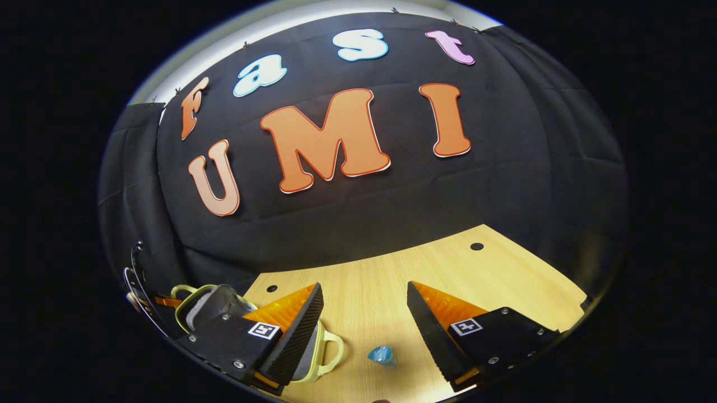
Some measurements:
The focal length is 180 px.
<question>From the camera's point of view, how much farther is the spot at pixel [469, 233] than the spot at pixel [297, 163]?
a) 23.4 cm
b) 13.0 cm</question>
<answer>b)</answer>
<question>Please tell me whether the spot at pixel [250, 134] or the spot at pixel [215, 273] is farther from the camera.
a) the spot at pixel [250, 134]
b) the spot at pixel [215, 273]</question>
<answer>b)</answer>
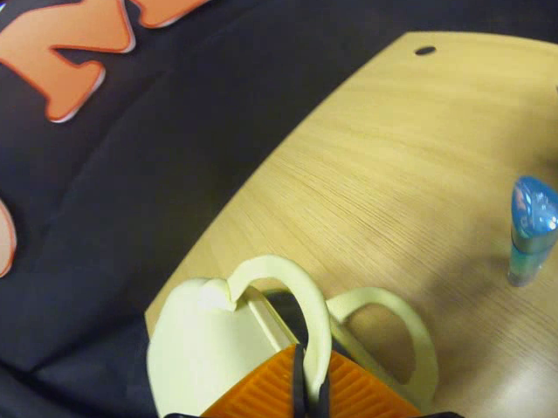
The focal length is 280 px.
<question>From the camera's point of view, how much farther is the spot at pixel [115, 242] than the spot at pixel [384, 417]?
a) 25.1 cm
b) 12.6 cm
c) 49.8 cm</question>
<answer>c)</answer>
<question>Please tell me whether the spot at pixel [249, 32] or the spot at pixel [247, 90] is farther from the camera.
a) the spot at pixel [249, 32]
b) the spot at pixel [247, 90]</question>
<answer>b)</answer>
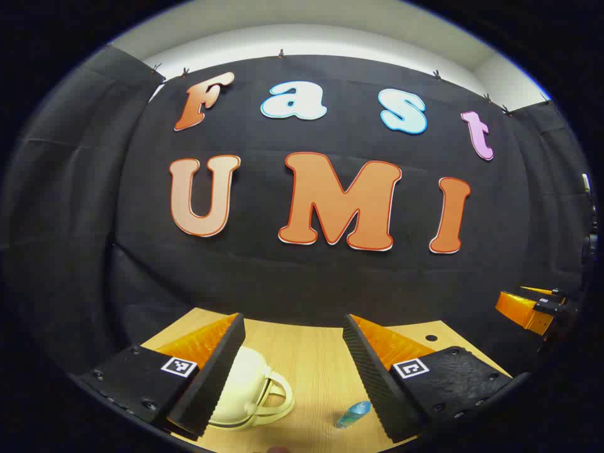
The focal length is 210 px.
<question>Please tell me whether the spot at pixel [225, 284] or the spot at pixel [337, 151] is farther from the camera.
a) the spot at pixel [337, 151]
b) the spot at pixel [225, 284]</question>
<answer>b)</answer>
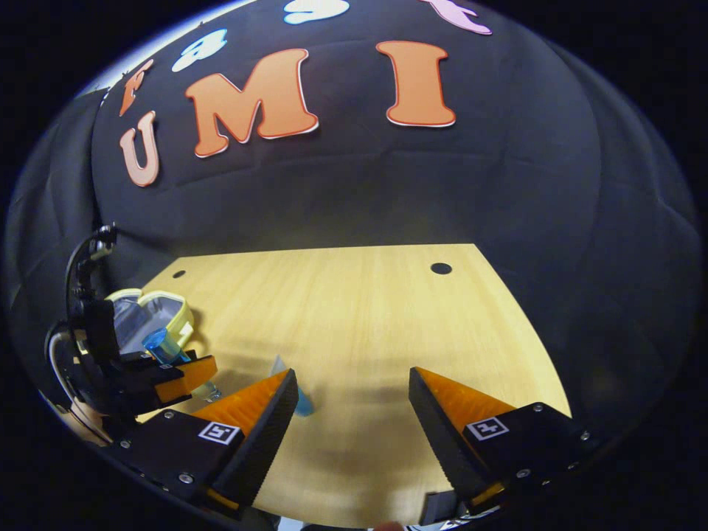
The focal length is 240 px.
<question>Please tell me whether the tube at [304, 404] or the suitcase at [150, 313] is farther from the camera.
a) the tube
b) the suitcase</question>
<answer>b)</answer>
